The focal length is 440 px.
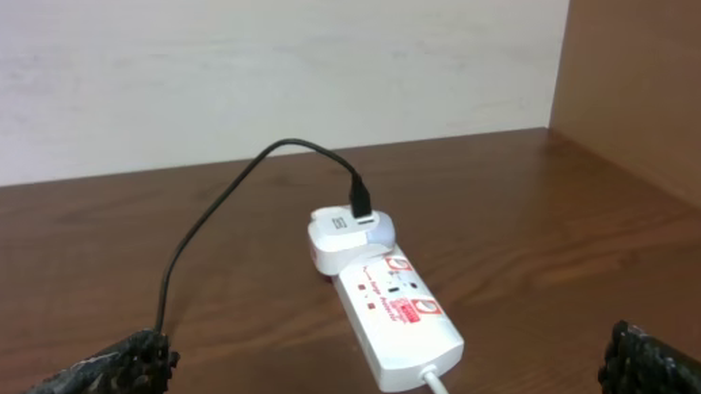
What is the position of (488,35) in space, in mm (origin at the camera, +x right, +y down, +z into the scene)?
(201, -233, 630)

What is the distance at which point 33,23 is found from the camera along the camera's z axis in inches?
18.99

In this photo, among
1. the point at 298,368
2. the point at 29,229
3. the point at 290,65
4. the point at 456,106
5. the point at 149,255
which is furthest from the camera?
the point at 456,106

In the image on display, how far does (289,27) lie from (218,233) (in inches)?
10.71

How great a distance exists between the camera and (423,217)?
47.2cm

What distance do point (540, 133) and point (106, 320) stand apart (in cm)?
64.2

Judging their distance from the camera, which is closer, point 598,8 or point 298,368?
point 298,368

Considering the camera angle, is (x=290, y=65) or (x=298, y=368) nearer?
(x=298, y=368)

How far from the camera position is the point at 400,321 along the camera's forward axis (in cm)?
30.0

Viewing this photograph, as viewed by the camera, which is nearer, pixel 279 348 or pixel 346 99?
pixel 279 348

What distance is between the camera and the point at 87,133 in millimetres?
544

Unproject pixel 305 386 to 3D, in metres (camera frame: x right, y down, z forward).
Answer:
(-0.029, 0.124, 0.285)

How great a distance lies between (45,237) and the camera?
0.453 metres

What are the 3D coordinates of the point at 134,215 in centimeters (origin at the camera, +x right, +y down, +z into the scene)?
(-23.1, 2.1, 48.7)

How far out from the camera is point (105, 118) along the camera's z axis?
0.542 m

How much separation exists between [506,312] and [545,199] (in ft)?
0.702

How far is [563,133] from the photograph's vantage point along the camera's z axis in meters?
0.688

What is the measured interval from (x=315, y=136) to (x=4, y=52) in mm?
351

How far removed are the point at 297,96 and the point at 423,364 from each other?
0.417 metres

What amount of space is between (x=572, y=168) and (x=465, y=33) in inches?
9.47

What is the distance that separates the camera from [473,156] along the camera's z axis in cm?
61.9

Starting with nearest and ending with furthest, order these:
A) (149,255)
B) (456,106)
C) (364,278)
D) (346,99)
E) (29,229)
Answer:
1. (364,278)
2. (149,255)
3. (29,229)
4. (346,99)
5. (456,106)

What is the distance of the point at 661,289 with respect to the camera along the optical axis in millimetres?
359
